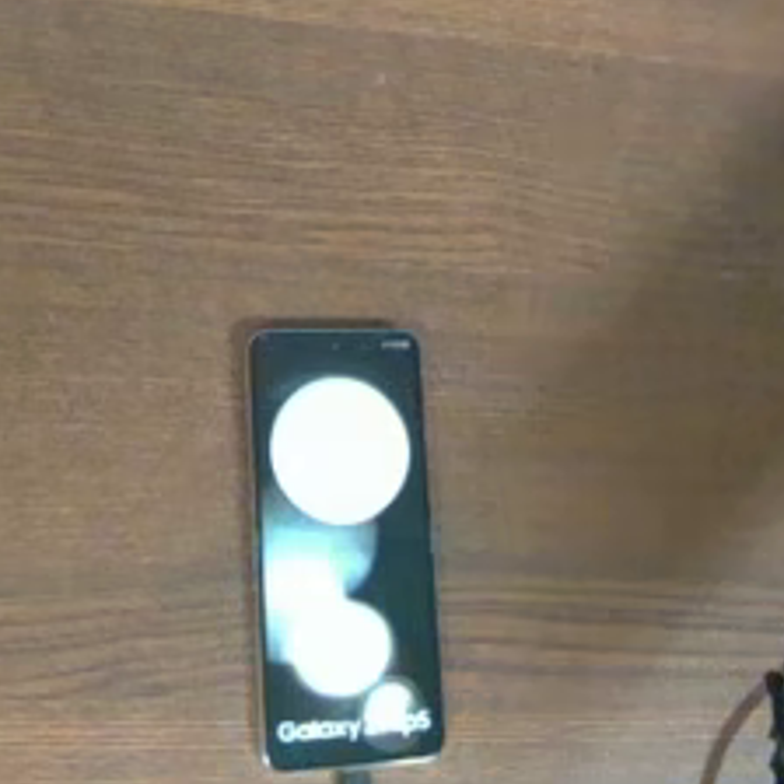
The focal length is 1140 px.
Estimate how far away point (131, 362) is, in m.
0.44
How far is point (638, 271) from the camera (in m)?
0.51
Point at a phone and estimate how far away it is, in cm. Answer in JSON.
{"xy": [337, 442], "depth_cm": 44.9}
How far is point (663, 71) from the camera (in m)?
0.53
